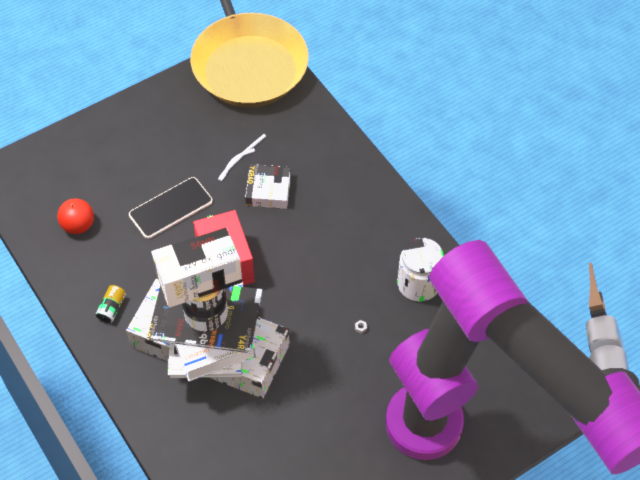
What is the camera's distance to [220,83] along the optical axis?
247.1 cm

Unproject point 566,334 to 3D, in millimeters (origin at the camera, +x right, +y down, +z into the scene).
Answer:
(645, 247, 3163)

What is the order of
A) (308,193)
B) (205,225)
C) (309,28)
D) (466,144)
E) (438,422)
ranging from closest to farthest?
(438,422)
(205,225)
(308,193)
(466,144)
(309,28)

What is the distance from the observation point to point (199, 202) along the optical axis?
2308 mm

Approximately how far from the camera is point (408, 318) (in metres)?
2.184

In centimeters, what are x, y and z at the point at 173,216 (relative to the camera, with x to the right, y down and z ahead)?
(-27.7, -4.5, 229.0)

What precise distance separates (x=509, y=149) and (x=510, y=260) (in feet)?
1.235

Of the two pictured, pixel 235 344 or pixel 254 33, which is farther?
pixel 254 33

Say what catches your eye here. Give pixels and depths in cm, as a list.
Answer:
- box (268, 186): 230.3 cm

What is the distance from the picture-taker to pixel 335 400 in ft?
6.878

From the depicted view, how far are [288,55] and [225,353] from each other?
0.761m

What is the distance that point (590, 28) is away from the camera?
3738mm

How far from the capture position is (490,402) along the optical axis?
6.875ft

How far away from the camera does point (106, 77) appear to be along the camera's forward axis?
362.4cm

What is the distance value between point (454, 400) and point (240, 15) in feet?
3.375

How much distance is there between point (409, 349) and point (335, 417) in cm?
26.4

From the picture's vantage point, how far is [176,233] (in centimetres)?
228.0

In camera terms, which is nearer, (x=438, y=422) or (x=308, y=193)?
(x=438, y=422)
